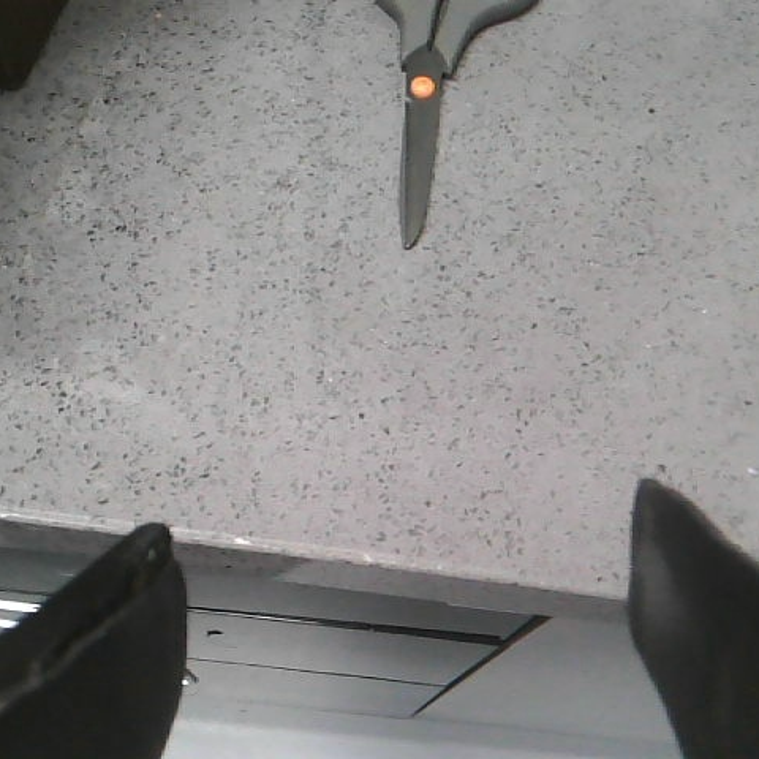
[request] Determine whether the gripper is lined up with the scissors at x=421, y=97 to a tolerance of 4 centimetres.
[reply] Nope.
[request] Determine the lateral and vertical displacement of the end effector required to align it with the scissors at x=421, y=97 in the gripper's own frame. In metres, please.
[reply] Right by 0.006 metres; up by 0.059 metres.
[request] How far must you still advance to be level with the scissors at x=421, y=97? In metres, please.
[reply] 0.252 metres.
